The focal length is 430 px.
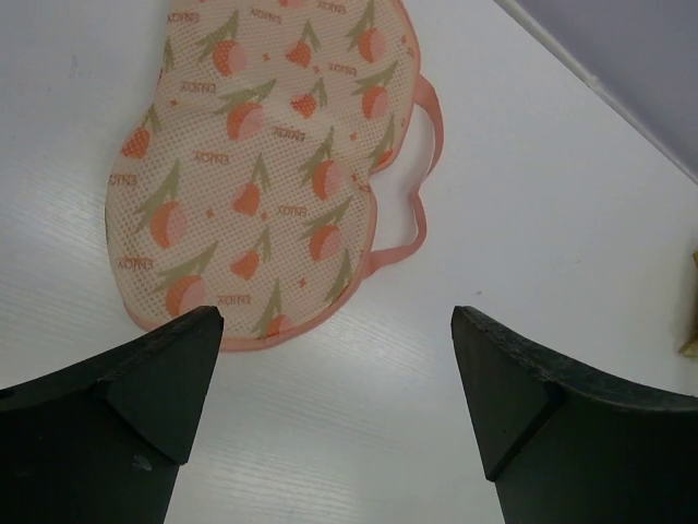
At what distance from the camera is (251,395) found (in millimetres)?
310

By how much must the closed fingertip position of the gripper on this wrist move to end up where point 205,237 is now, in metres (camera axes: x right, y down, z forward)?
(-0.093, -0.037, 0.137)

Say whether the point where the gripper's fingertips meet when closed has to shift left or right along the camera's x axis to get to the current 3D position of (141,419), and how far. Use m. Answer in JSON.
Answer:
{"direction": "left", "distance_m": 0.042}

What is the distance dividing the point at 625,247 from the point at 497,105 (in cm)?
23.5

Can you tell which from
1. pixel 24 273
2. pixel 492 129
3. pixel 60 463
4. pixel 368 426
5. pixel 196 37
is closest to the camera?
pixel 60 463

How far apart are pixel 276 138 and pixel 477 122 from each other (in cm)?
21.5

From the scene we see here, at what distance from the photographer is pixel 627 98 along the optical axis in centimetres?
50.5

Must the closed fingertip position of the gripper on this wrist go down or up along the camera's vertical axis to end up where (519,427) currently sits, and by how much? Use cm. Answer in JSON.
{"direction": "down", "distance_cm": 1.9}

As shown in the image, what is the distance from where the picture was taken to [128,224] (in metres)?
0.273

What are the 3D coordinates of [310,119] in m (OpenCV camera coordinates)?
(-0.030, -0.105, 0.302)

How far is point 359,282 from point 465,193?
0.149 meters

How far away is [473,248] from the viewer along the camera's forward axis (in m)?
0.403

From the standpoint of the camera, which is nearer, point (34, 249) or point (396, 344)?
point (34, 249)

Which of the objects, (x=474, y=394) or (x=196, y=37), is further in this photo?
(x=196, y=37)

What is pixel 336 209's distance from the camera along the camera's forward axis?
32.2 centimetres

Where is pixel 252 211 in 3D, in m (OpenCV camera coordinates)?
(-0.070, -0.040, 0.298)

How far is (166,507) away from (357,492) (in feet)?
0.876

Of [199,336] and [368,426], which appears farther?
[368,426]

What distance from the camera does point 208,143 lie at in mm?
279

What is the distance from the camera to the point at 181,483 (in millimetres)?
290

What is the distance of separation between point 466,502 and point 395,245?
24.5 cm

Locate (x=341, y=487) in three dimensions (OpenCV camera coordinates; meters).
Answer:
(-0.008, 0.174, 0.338)

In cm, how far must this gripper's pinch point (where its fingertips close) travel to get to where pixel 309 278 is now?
17.1

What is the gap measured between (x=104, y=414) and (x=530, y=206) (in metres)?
0.434

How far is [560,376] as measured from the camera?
0.277 ft

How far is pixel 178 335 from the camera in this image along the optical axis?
0.380 ft

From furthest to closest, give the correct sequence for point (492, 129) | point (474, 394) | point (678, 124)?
point (678, 124), point (492, 129), point (474, 394)
